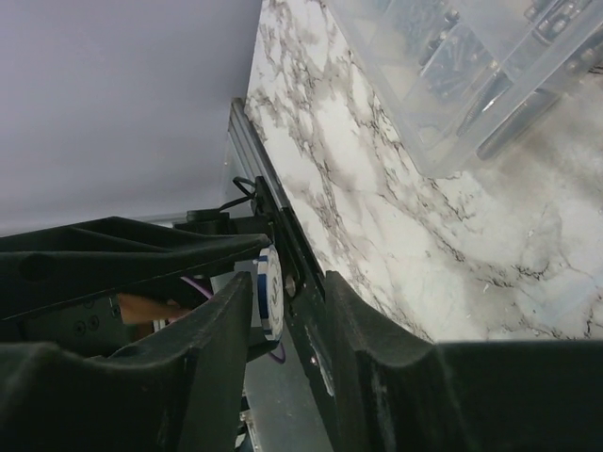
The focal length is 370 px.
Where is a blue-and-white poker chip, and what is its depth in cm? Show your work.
Pixel: (268, 264)
Edges: (268, 248), (273, 340)
Apparent size = sqrt((273 - 268)^2 + (340 - 248)^2) = 92 px
Physical size: about 3.6 cm
Distance from the camera = focal length * physical size / apparent size = 370 * 3.6 / 92 = 14.5 cm
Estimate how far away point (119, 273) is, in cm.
12.4
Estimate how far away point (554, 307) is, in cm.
19.0
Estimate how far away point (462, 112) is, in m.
0.18
